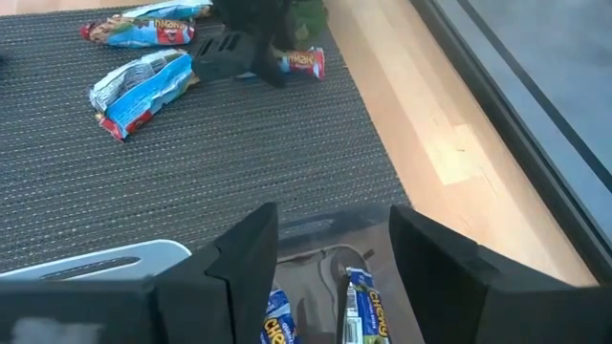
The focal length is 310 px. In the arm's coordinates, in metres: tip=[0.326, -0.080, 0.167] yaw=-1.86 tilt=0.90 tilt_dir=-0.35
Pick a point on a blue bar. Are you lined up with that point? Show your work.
Blue bar: at (278, 329)
Going straight down, the gripper lands at: (299, 302)
Offset right in the picture: about -0.016 m
Offset up in the picture: about -0.023 m
Picture right, in the arm's axes = (cos(yaw), sin(yaw)) = (cos(-1.86), sin(-1.86)) = (-0.285, -0.958)
Picture up, in the arm's axes = (-sin(yaw), cos(yaw)) = (0.958, -0.285)
Move = offset right * picture right + offset up * picture up = -0.016 * (-0.285, -0.958) + (-0.023) * (0.958, -0.285) = (-0.017, 0.022) m
New position = tip + move = (0.326, -0.080) + (-0.017, 0.022) = (0.309, -0.058) m
Distance to move = sqrt((-0.017)^2 + 0.022^2) = 0.028 m
Lined up (within 0.02 m)? 0.028 >= 0.02, so no
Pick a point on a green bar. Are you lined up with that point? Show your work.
Green bar: at (363, 311)
Going straight down, the gripper lands at: (299, 302)
Offset right in the picture: about 0.047 m
Offset up in the picture: about -0.009 m
Picture right, in the arm's axes = (cos(yaw), sin(yaw)) = (cos(-1.86), sin(-1.86)) = (-0.285, -0.958)
Picture up, in the arm's axes = (-sin(yaw), cos(yaw)) = (0.958, -0.285)
Move = offset right * picture right + offset up * picture up = 0.047 * (-0.285, -0.958) + (-0.009) * (0.958, -0.285) = (-0.022, -0.042) m
New position = tip + move = (0.326, -0.080) + (-0.022, -0.042) = (0.304, -0.122) m
Distance to move = sqrt((-0.022)^2 + (-0.042)^2) = 0.047 m
Lined up (within 0.02 m)? 0.047 >= 0.02, so no
